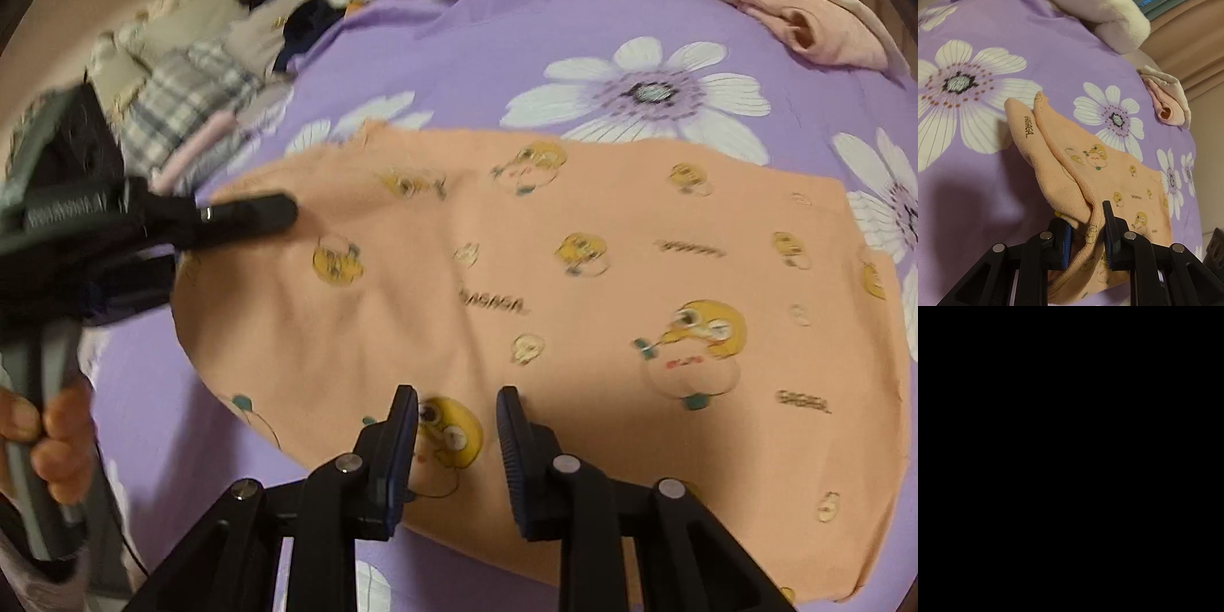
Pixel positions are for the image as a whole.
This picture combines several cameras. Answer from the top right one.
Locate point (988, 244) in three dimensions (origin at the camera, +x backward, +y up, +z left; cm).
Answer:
(-11.7, -8.3, 8.2)

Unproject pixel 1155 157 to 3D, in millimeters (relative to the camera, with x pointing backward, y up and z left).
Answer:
(-431, -11, -255)

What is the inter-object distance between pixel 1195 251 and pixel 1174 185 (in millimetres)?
326

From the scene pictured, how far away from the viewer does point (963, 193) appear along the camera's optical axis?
0.125 metres

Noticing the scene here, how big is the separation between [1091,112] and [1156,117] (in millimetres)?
330

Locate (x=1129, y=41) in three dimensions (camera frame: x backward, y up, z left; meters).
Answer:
(-0.350, 0.323, -0.152)

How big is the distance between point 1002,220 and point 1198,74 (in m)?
1.711

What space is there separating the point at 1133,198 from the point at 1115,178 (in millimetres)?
55

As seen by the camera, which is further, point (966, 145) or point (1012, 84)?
point (1012, 84)

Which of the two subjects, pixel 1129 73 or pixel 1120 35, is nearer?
pixel 1120 35

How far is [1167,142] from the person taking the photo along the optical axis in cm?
51.3

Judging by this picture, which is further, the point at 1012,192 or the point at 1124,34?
the point at 1124,34

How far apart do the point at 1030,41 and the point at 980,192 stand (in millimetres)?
324

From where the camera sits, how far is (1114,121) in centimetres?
36.3

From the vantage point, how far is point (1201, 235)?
19.68 inches

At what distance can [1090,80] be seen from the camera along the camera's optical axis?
37.3cm

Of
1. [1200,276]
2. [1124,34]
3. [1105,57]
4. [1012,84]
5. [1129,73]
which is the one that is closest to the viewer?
[1200,276]

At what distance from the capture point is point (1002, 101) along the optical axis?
19.9 centimetres

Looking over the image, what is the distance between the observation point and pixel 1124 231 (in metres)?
0.077

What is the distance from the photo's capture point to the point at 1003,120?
0.189 metres

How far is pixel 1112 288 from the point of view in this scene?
0.162m

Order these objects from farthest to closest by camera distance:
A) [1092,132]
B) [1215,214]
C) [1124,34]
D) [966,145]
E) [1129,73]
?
1. [1215,214]
2. [1129,73]
3. [1124,34]
4. [1092,132]
5. [966,145]

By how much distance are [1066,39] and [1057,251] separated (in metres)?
0.456
